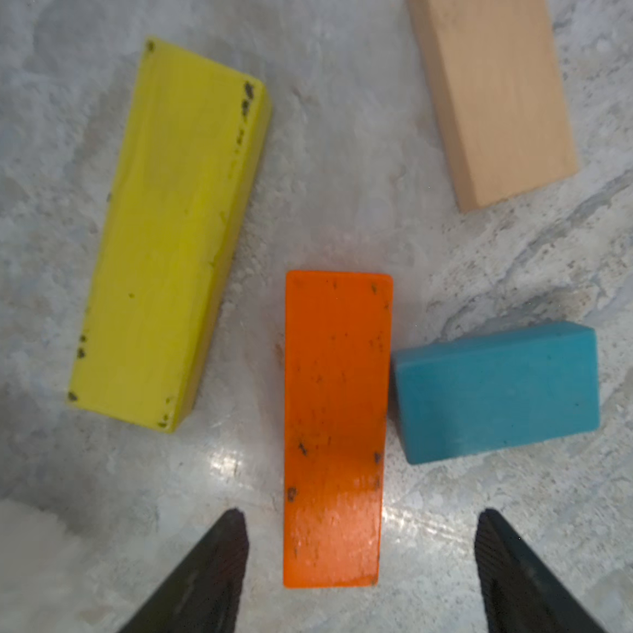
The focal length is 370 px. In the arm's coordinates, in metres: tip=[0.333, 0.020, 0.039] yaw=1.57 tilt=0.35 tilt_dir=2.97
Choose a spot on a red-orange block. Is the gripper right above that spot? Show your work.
Red-orange block: at (335, 423)
Spot straight below the gripper: (362, 494)
Gap right in the image ≈ -0.007 m
Gap up in the image ≈ 0.021 m
Image right, in the arm's axes = (cos(yaw), sin(yaw)) = (cos(1.57), sin(1.57)) = (0.001, 1.000)
Image up, in the arm's axes = (-sin(yaw), cos(yaw)) = (-1.000, 0.001)
Move = gap right × image right + gap up × image up = -0.007 × (0.001, 1.000) + 0.021 × (-1.000, 0.001) = (-0.021, -0.007) m
Goal = tip + move = (0.333, 0.020) + (-0.021, -0.007) = (0.312, 0.013) m
Distance to move = √((-0.021)² + (-0.007)²) = 0.022 m
Lined up (within 0.02 m)? 0.022 ≥ 0.02, so no
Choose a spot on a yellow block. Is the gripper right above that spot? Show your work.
Yellow block: at (169, 237)
Spot straight below the gripper: (362, 494)
Gap right in the image ≈ -0.048 m
Gap up in the image ≈ 0.069 m
Image right, in the arm's axes = (cos(yaw), sin(yaw)) = (cos(1.57), sin(1.57)) = (0.001, 1.000)
Image up, in the arm's axes = (-sin(yaw), cos(yaw)) = (-1.000, 0.001)
Move = gap right × image right + gap up × image up = -0.048 × (0.001, 1.000) + 0.069 × (-1.000, 0.001) = (-0.069, -0.048) m
Goal = tip + move = (0.333, 0.020) + (-0.069, -0.048) = (0.264, -0.028) m
Distance to move = √((-0.069)² + (-0.048)²) = 0.084 m
Lined up (within 0.02 m)? 0.084 ≥ 0.02, so no
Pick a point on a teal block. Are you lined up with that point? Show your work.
Teal block: at (497, 393)
Spot straight below the gripper: (362, 494)
Gap right in the image ≈ 0.039 m
Gap up in the image ≈ 0.028 m
Image right, in the arm's axes = (cos(yaw), sin(yaw)) = (cos(1.57), sin(1.57)) = (0.001, 1.000)
Image up, in the arm's axes = (-sin(yaw), cos(yaw)) = (-1.000, 0.001)
Move = gap right × image right + gap up × image up = 0.039 × (0.001, 1.000) + 0.028 × (-1.000, 0.001) = (-0.028, 0.039) m
Goal = tip + move = (0.333, 0.020) + (-0.028, 0.039) = (0.305, 0.059) m
Distance to move = √((-0.028)² + 0.039²) = 0.048 m
Lined up (within 0.02 m)? 0.048 ≥ 0.02, so no
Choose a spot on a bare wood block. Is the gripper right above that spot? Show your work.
Bare wood block: at (494, 88)
Spot straight below the gripper: (362, 494)
Gap right in the image ≈ 0.034 m
Gap up in the image ≈ 0.103 m
Image right, in the arm's axes = (cos(yaw), sin(yaw)) = (cos(1.57), sin(1.57)) = (0.001, 1.000)
Image up, in the arm's axes = (-sin(yaw), cos(yaw)) = (-1.000, 0.001)
Move = gap right × image right + gap up × image up = 0.034 × (0.001, 1.000) + 0.103 × (-1.000, 0.001) = (-0.103, 0.034) m
Goal = tip + move = (0.333, 0.020) + (-0.103, 0.034) = (0.230, 0.054) m
Distance to move = √((-0.103)² + 0.034²) = 0.108 m
Lined up (within 0.02 m)? 0.108 ≥ 0.02, so no
